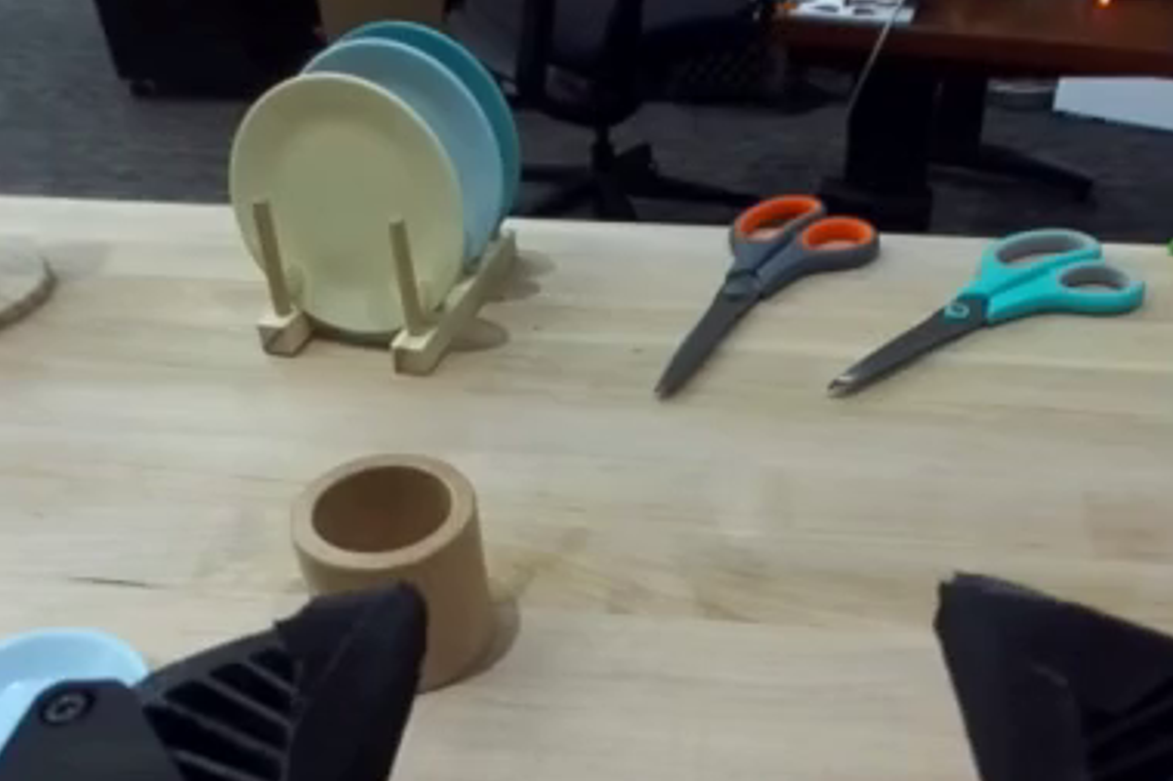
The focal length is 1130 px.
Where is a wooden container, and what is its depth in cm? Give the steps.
Position in the image: (384, 520)
Edge pixels: (311, 588), (484, 559)
Size in pixels = √((484 - 311)² + (588 - 559)²) = 175 px
Real size ≈ 5.4 cm
Distance = focal length · real size / size in pixels = 1130 · 5.4 / 175 = 34.9 cm
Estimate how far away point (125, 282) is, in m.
0.585
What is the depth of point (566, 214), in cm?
244.9
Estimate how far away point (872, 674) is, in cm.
38.2
